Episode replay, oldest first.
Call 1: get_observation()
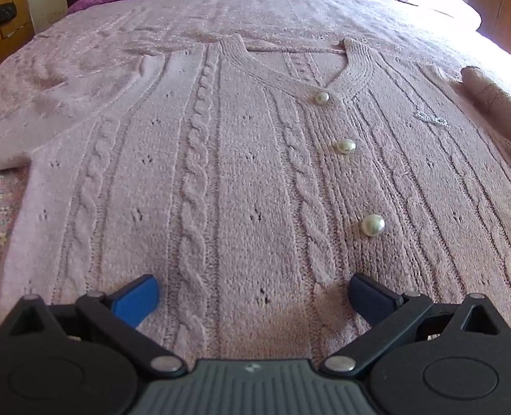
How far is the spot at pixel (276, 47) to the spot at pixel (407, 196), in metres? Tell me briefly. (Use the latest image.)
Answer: approx 0.257 m
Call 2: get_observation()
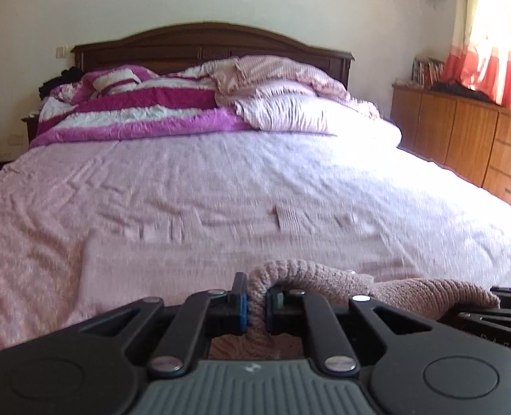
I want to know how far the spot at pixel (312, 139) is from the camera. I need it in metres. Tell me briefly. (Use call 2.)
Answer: Roughly 1.267 m from the viewpoint.
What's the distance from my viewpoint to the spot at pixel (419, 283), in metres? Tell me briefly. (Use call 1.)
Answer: 0.140 m or so.
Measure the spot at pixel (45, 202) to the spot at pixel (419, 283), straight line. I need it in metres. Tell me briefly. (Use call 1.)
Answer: About 0.240 m, straight-line.
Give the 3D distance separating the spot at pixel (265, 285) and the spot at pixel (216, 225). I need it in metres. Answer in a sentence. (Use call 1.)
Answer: That's roughly 0.045 m.
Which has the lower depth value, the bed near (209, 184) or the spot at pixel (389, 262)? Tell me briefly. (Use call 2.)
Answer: The spot at pixel (389, 262), I think.
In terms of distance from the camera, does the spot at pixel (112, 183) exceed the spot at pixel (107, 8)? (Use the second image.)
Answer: no
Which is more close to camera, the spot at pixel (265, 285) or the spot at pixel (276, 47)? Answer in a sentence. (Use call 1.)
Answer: It's the spot at pixel (265, 285).
